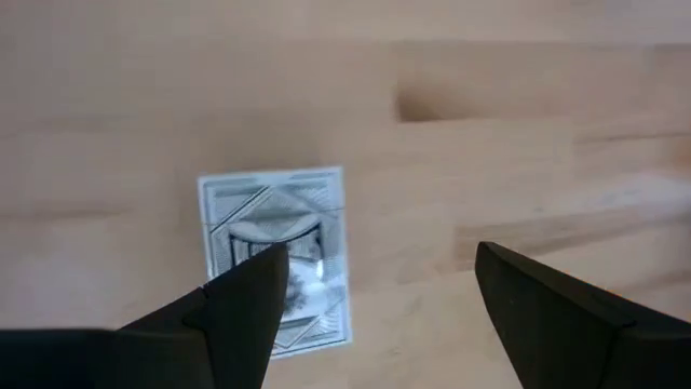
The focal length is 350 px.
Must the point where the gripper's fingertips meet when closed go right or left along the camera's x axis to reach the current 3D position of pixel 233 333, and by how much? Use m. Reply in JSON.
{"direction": "left", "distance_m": 0.033}

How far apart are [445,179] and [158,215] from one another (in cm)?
15.7

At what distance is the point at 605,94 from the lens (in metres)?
0.247

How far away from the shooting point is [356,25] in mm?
190

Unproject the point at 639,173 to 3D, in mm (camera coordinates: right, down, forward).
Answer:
(221, -17, 261)

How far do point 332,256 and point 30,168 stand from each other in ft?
0.458

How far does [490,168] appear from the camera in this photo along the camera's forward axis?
220mm

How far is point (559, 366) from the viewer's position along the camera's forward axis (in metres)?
0.070

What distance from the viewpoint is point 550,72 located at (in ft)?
0.757

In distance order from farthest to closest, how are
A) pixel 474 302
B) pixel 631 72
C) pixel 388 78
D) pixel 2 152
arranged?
1. pixel 631 72
2. pixel 474 302
3. pixel 388 78
4. pixel 2 152

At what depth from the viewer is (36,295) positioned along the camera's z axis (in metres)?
0.150

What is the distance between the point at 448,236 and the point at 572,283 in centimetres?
14.0

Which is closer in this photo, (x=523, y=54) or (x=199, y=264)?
(x=199, y=264)

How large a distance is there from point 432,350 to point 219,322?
18.4 centimetres

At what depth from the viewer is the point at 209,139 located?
17.0 centimetres

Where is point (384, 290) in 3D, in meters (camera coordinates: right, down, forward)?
(0.022, 0.055, 0.202)

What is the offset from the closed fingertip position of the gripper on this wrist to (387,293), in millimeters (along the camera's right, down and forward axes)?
(13, 38, 94)

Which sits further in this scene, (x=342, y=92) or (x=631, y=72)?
(x=631, y=72)

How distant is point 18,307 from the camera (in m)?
0.149

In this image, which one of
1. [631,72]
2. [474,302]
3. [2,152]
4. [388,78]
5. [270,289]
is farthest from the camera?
[631,72]

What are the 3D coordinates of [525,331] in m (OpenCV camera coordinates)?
(0.041, 0.031, 0.080)

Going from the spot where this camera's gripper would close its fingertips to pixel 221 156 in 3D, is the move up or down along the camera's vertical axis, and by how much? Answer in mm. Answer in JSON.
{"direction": "up", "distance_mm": 38}

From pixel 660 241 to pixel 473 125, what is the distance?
7.67 inches

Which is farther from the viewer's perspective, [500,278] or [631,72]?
[631,72]

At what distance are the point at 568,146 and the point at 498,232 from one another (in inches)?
3.20

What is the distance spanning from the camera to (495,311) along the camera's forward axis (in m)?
0.094

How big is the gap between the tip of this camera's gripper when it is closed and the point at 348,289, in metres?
0.092
